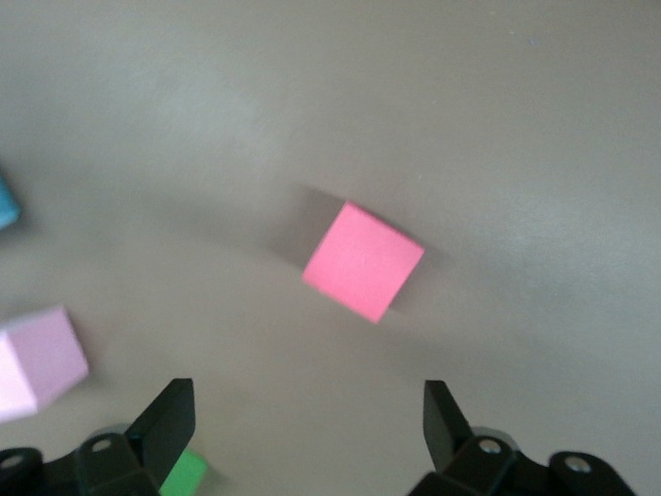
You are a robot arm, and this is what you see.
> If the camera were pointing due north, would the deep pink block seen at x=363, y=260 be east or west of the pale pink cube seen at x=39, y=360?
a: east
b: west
a
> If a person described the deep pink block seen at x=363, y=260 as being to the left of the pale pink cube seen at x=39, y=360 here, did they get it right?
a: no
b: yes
a
